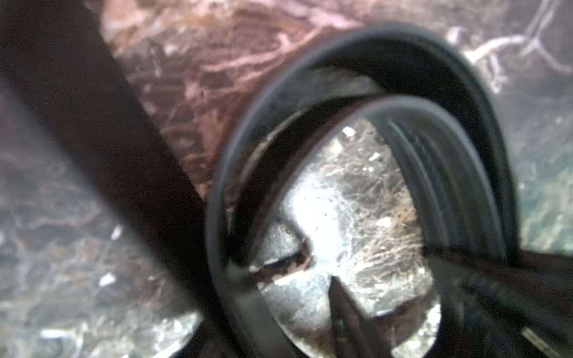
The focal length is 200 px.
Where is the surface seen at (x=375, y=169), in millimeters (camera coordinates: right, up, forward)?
(48, 2, 102)

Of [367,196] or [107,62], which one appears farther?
[367,196]

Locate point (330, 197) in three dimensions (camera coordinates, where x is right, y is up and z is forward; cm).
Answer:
(2.4, -1.1, 10.0)

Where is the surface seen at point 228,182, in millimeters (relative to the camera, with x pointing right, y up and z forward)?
(-22, -3, 84)

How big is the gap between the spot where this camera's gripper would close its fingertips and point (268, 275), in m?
0.009

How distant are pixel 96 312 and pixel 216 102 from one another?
9.6 centimetres

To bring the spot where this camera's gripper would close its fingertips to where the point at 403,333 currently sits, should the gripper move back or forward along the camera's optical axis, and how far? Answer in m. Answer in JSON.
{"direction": "forward", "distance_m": 0.042}

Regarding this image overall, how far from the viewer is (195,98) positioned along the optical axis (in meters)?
0.08

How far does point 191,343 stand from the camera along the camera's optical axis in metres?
0.06

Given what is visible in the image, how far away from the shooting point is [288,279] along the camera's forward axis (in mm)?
104

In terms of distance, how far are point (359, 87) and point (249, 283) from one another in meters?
0.10

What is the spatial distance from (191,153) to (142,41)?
0.04m

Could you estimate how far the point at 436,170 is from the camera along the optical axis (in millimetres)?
95

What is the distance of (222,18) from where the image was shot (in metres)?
0.07

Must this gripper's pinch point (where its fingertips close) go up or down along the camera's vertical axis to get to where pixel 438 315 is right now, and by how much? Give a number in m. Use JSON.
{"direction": "down", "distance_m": 0.042}

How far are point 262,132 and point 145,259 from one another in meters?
0.07

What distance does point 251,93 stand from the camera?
80 mm

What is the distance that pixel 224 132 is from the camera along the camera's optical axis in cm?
8.1

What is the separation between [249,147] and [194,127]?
2.2 cm

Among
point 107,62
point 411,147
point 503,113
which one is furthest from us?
point 503,113

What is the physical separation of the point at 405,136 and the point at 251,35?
0.251 feet

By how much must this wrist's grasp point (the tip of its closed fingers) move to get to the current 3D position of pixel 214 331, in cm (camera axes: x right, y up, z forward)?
(-2.2, 0.3, -3.0)

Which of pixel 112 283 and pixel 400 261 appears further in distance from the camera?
pixel 400 261

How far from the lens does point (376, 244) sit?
0.11 metres

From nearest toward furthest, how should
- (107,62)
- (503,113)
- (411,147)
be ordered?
(107,62), (411,147), (503,113)

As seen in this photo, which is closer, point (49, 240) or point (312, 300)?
point (49, 240)

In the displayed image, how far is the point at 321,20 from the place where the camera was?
80mm
